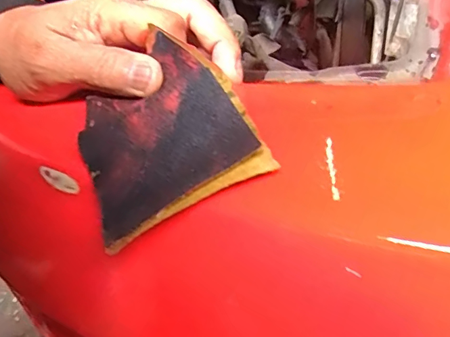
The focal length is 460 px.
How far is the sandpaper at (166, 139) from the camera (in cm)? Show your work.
Edges: (105, 251), (277, 161)
Real size ≈ 8.6 cm
Apparent size = √((277 - 105)² + (251 - 161)²) = 194 px
Depth = focal length × real size / apparent size = 460 × 8.6 / 194 = 20.4 cm
